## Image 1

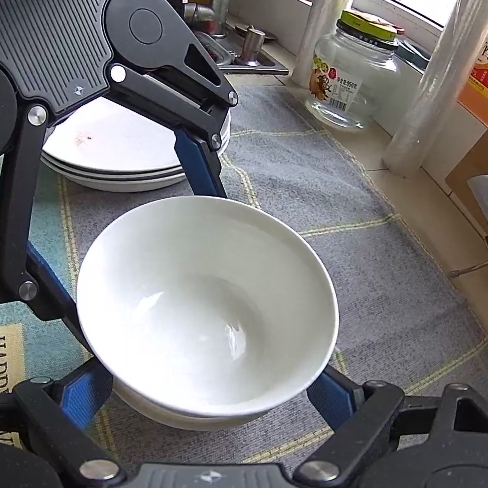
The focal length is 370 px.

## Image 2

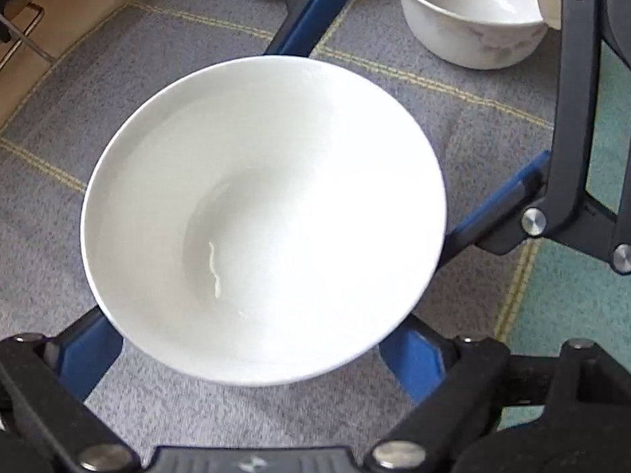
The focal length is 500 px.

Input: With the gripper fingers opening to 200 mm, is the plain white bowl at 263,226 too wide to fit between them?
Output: No
